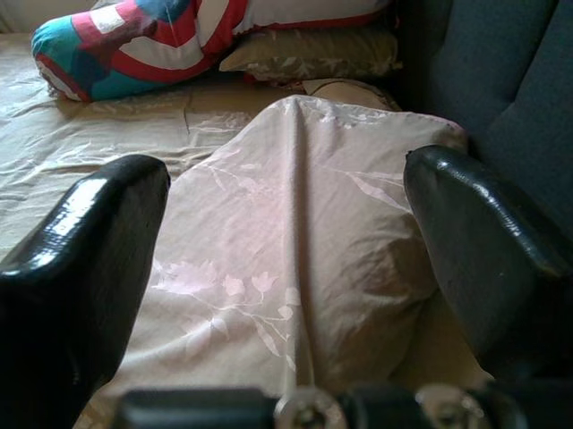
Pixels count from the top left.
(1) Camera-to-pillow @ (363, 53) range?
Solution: approx. 830 mm
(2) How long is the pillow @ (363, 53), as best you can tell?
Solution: approx. 401 mm
